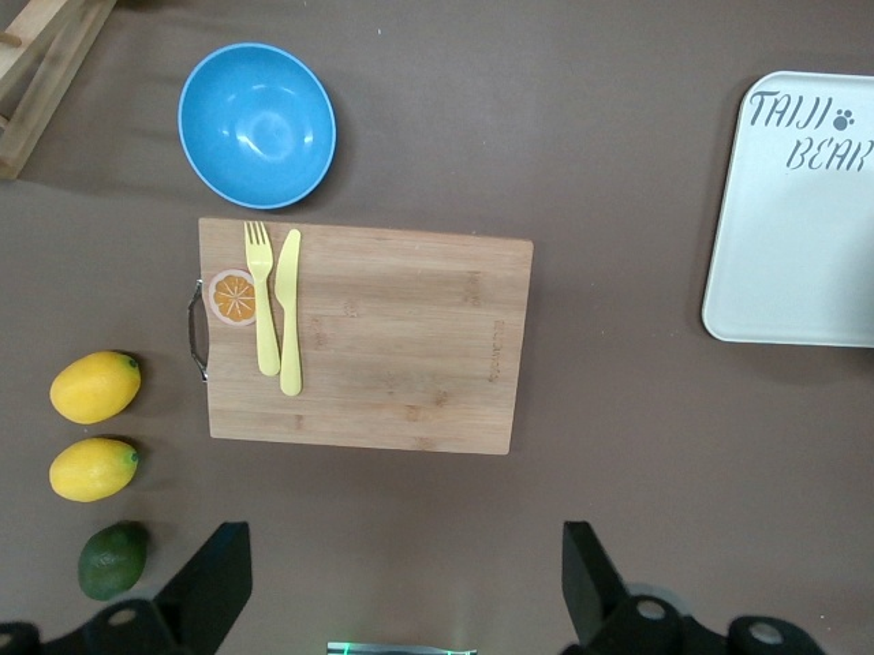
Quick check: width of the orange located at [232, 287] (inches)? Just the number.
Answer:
1.9
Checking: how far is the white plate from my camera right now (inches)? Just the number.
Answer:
21.7
